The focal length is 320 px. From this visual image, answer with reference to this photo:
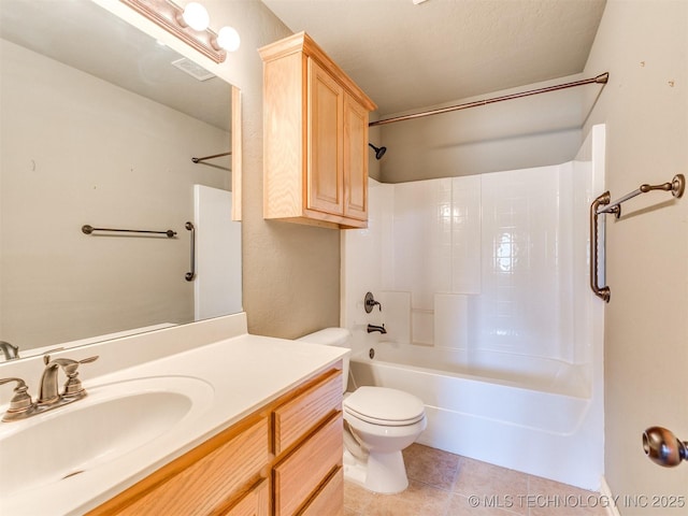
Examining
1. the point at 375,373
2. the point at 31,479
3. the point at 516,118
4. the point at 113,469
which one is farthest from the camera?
the point at 516,118

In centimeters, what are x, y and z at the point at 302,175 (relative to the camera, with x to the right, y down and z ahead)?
(-19, -37, 144)

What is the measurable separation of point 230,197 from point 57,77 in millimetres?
648

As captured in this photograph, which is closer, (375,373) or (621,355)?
(621,355)

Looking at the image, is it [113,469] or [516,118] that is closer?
[113,469]

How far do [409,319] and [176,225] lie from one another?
6.92ft

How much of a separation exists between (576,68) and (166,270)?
2.94 meters

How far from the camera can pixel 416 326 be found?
110 inches

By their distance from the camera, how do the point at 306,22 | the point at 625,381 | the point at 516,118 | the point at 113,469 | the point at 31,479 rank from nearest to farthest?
the point at 113,469, the point at 31,479, the point at 625,381, the point at 306,22, the point at 516,118

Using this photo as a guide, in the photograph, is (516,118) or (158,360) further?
(516,118)

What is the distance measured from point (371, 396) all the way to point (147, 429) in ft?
3.74

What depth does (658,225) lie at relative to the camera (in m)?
1.00

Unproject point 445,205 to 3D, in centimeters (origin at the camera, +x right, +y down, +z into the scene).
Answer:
(87, -45, 271)

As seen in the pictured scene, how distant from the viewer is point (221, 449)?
70cm

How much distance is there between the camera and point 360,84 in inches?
98.0

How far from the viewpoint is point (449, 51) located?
81.6 inches

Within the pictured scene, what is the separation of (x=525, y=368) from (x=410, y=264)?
1.18 meters

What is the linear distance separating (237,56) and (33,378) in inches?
55.5

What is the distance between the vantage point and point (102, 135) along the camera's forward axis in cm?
98

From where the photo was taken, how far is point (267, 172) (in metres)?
1.53

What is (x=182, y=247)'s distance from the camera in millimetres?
1234

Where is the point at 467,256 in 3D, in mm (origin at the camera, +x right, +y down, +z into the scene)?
(1020, -13, 2629)

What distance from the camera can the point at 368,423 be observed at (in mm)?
1533
